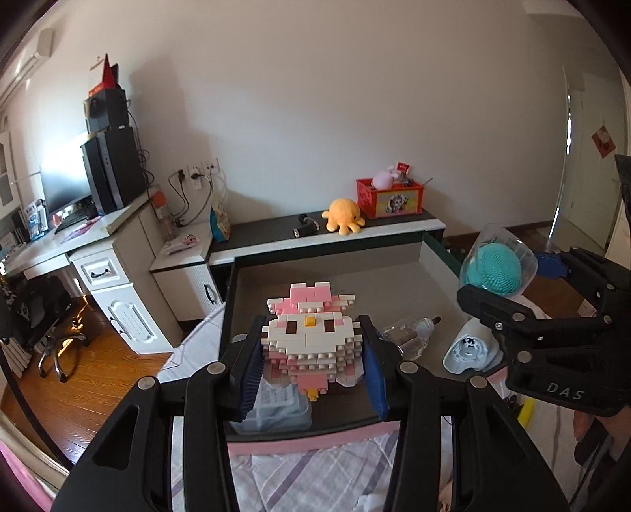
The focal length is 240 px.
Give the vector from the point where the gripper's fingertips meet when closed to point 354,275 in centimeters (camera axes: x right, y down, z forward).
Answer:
(6.4, -1.1, 21.4)

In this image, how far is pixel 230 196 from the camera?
1215mm

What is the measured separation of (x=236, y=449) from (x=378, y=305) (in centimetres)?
23.0

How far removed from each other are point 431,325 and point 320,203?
3.850 ft

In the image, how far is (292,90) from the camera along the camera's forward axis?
3.234 feet

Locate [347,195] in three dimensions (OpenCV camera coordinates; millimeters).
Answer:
(213, -361, 1333)

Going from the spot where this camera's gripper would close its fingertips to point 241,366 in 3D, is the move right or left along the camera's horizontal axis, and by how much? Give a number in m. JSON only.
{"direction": "left", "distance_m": 0.024}

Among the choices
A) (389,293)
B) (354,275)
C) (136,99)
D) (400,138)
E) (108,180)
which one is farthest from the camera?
(400,138)

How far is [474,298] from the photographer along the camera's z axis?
11.3 cm

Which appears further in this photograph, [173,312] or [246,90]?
[173,312]

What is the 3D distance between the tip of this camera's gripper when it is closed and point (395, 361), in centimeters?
6.0

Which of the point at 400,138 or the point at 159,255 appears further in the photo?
the point at 400,138

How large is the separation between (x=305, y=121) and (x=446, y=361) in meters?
1.200

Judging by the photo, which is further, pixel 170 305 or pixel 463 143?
pixel 463 143

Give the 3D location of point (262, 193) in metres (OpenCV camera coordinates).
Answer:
(-0.254, -0.349, 1.242)

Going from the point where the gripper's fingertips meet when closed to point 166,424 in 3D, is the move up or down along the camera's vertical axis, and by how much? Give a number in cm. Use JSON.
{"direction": "down", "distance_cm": 2.0}

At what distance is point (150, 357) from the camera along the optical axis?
3.314 ft

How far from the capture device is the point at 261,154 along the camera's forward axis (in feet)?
3.720

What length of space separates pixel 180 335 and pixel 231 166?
930mm

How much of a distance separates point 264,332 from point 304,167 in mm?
1221

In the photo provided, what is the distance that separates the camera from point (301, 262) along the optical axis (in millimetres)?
328

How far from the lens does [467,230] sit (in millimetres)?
1644

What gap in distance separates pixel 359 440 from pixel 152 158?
4.582ft

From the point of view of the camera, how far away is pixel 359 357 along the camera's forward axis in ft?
0.314

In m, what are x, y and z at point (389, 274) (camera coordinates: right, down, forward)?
(0.115, 0.022, 0.341)

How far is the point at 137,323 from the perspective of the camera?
0.898 meters

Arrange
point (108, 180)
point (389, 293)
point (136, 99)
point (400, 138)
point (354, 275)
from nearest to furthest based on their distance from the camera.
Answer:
point (389, 293)
point (354, 275)
point (108, 180)
point (136, 99)
point (400, 138)
